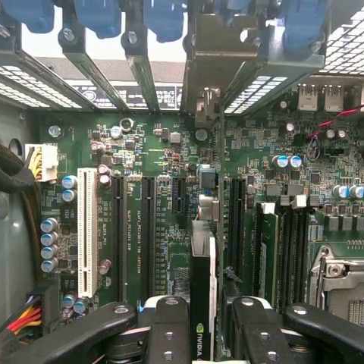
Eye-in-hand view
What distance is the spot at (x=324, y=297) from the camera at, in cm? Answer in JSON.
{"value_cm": 21.3}

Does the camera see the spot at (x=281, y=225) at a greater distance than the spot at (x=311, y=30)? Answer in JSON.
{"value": true}

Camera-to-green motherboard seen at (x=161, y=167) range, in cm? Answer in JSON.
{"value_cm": 20.9}

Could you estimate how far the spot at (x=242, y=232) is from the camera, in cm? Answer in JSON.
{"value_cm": 20.9}

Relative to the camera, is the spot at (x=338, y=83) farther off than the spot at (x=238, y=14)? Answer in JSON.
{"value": true}

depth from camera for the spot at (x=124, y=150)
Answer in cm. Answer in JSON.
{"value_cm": 20.8}

